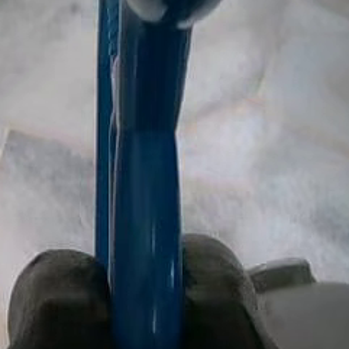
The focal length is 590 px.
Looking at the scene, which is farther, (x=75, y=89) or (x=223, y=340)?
(x=75, y=89)

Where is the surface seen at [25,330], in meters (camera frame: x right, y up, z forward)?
(-0.018, -0.018, 0.067)

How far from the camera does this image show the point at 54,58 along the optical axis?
63.8 cm

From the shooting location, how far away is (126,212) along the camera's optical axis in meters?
0.072

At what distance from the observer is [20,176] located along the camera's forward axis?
24.70 inches

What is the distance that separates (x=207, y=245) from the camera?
89 millimetres

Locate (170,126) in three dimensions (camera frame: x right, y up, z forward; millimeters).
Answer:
(-1, 6, 76)

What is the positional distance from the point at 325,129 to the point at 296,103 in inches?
1.57

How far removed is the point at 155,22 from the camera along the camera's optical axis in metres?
0.066

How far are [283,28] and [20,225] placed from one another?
1.119ft

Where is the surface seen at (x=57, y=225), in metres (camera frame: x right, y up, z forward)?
(-0.126, -0.055, 0.626)

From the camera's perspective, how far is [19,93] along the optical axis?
2.079 ft

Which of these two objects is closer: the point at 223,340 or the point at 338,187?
the point at 223,340

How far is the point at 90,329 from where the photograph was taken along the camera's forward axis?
6.6 centimetres

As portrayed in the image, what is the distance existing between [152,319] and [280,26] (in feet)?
2.015

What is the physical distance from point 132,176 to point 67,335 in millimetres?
21

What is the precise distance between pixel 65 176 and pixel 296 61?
10.42 inches

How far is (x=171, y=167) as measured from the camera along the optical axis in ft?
0.245

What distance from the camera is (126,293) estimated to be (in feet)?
0.221

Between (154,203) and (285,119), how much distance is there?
58.4 centimetres
